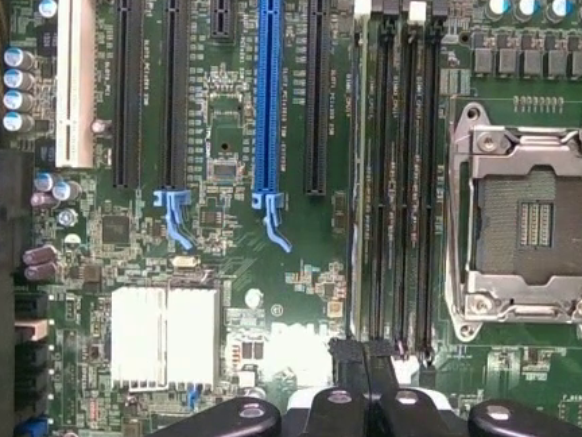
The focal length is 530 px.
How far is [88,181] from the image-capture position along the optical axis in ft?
0.79

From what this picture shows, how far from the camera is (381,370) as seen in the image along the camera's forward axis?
133 mm

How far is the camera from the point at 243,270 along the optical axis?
0.775ft

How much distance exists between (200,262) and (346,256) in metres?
0.06

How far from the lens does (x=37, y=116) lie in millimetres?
239

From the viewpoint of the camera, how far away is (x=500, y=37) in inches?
8.53

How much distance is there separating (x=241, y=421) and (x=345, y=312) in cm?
13.8

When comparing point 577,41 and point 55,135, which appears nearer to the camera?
point 577,41

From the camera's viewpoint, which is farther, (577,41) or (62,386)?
(62,386)

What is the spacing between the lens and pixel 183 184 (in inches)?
9.26

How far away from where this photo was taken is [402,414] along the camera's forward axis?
0.337 ft

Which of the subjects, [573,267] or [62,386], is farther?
[62,386]

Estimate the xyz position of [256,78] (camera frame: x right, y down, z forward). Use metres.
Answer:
(-0.015, -0.061, 0.230)

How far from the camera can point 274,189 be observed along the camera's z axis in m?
0.22

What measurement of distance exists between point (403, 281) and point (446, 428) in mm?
134

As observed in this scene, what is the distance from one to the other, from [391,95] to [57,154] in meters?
0.14

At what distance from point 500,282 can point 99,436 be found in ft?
0.62

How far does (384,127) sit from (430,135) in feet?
0.07

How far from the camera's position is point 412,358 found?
8.93 inches

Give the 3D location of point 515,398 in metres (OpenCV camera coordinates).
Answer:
(0.099, 0.079, 0.229)

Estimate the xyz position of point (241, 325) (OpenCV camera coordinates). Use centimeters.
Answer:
(-2.1, 4.7, 23.8)
